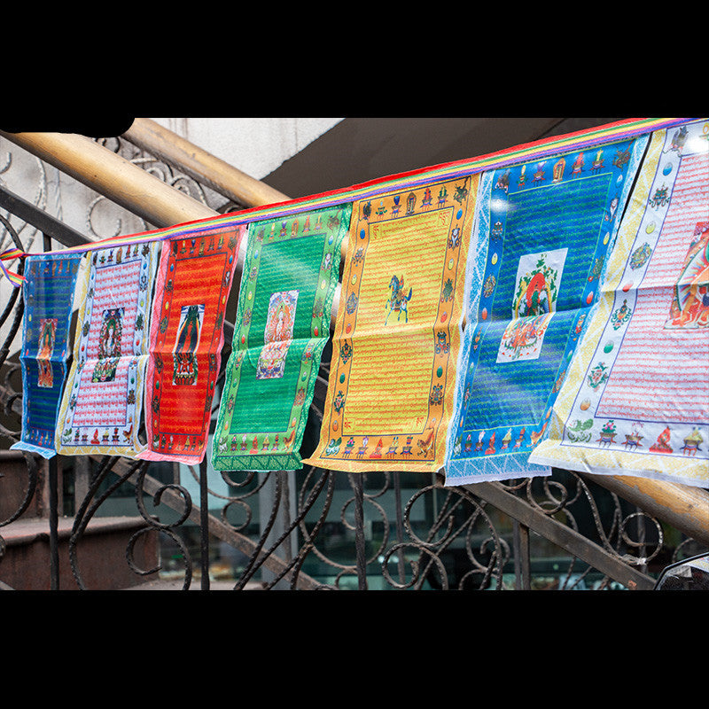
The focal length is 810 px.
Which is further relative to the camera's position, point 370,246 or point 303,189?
point 303,189

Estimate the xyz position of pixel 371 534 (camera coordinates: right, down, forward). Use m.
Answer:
(0.13, 1.39, 6.27)

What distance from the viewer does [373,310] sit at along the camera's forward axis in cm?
233

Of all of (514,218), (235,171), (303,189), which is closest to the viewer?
(514,218)

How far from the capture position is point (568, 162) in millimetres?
2039

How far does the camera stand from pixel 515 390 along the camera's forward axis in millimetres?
2061

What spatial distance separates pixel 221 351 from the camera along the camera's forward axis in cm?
265

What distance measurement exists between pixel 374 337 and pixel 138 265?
39.8 inches

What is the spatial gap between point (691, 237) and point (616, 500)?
229 centimetres

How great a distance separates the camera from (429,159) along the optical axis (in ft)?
17.1

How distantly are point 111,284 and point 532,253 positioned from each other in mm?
1560

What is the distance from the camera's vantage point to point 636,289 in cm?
188

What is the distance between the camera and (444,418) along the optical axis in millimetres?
2148

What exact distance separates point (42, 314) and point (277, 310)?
1136 mm

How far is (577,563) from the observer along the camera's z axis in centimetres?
641

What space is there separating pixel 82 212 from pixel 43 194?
21 centimetres

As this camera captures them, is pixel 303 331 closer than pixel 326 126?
Yes

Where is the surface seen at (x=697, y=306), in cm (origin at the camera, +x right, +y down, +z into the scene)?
(75, -11, 177)

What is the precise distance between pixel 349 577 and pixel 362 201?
17.1 feet

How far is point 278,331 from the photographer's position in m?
2.51

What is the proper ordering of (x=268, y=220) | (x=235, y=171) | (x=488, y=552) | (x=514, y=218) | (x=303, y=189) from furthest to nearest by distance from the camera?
(x=488, y=552), (x=303, y=189), (x=235, y=171), (x=268, y=220), (x=514, y=218)

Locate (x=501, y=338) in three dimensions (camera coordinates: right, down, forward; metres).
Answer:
(0.38, -0.04, 2.10)

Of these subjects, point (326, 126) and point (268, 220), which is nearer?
point (268, 220)
